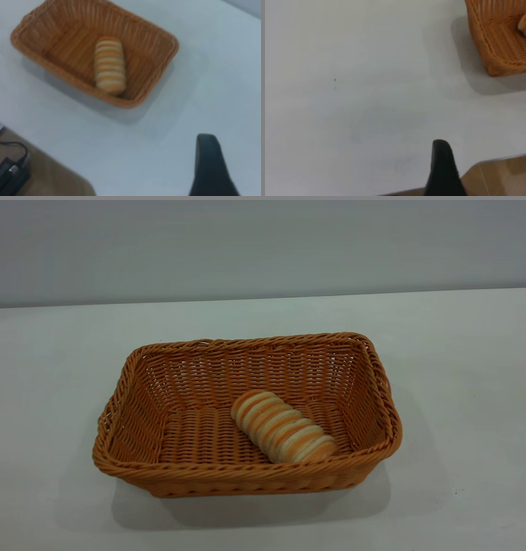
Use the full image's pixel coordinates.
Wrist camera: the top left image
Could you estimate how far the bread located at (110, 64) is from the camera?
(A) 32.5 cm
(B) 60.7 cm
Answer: (B) 60.7 cm
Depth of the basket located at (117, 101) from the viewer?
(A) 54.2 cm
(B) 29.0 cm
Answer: (A) 54.2 cm
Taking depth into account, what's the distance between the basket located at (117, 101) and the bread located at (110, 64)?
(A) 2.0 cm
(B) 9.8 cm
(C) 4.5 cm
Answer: (B) 9.8 cm
